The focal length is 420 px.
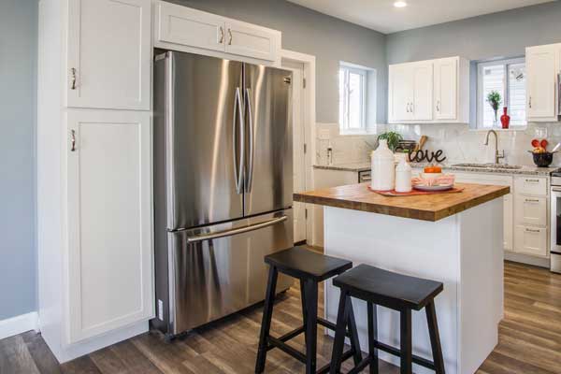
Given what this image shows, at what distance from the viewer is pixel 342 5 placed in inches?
177

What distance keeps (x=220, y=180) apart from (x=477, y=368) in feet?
6.06

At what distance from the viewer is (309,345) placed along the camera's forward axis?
1948mm

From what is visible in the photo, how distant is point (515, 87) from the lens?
15.9 feet

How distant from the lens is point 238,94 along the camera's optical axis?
2.81 m

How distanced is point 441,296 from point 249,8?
3.14m

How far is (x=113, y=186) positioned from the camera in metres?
2.45

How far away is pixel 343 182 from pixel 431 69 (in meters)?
1.82

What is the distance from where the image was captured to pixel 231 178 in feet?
9.23

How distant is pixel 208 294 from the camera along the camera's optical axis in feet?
8.96

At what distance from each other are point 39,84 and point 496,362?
3.15 metres

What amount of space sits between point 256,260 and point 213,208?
1.83 ft

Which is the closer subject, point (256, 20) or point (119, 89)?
point (119, 89)

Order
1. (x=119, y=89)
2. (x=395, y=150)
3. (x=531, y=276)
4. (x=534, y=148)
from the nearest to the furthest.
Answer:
(x=119, y=89) → (x=531, y=276) → (x=534, y=148) → (x=395, y=150)

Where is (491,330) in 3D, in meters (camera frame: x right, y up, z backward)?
(1.23, -0.83, -2.42)

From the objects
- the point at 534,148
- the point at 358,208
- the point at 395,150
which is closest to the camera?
the point at 358,208

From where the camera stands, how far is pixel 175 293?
2564 millimetres

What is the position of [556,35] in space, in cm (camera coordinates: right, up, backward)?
(290, 159, -438)

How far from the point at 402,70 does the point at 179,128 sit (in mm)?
3680

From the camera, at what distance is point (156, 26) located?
261 centimetres

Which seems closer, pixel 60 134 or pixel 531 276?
pixel 60 134

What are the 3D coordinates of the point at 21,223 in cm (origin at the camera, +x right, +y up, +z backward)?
(-165, -24, -266)
